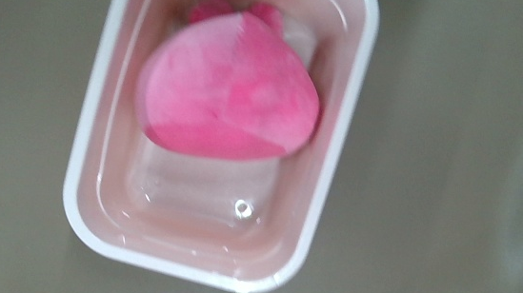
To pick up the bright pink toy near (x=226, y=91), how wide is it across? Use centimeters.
17.1 centimeters
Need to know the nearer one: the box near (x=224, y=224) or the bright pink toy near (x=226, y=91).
the bright pink toy
